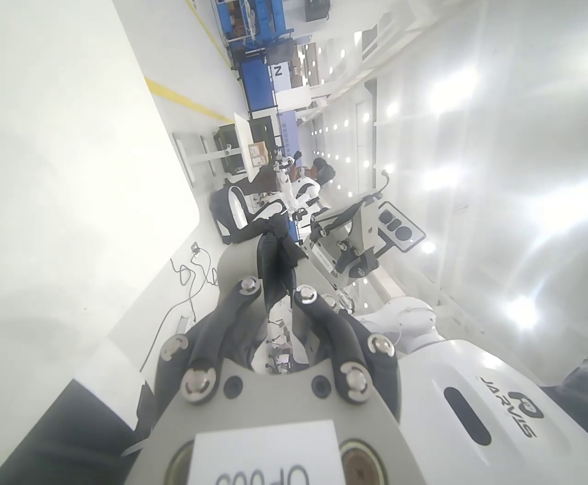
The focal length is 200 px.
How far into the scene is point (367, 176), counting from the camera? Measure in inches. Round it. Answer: It's 257 in away.
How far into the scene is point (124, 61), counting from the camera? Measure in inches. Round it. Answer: It's 17 in away.
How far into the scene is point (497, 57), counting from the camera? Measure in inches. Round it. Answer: It's 124 in away.
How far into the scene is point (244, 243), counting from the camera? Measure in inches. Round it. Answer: It's 5 in away.
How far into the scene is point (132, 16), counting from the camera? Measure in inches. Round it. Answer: It's 63 in away.
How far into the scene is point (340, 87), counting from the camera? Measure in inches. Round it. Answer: It's 249 in away.
